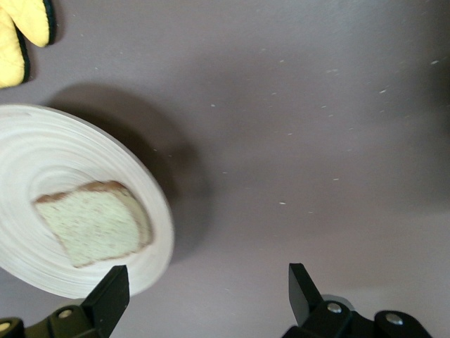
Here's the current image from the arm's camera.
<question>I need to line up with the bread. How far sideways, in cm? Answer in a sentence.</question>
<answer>For the fingers to line up with the bread, the hand should shift 15.9cm left.</answer>
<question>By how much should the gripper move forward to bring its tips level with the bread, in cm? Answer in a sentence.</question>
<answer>The forward distance from the fingertips along the tool axis to the bread is 20.0cm.</answer>
